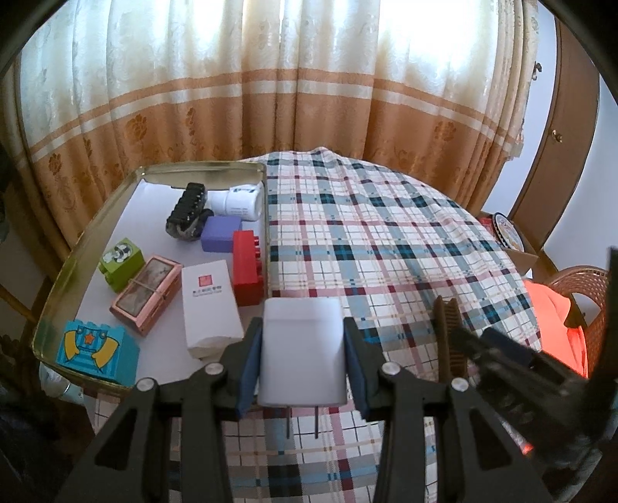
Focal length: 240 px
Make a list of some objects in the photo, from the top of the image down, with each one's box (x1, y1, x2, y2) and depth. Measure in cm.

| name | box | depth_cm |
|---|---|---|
| white plastic bottle | [207, 182, 264, 221] | 24.6 |
| black plastic object | [166, 183, 214, 241] | 20.6 |
| purple block | [200, 216, 242, 253] | 22.2 |
| red toy block | [233, 230, 264, 306] | 17.3 |
| green toy block | [98, 238, 145, 293] | 16.4 |
| pink rectangular box | [110, 255, 182, 336] | 16.4 |
| white cardboard box | [182, 260, 244, 358] | 15.0 |

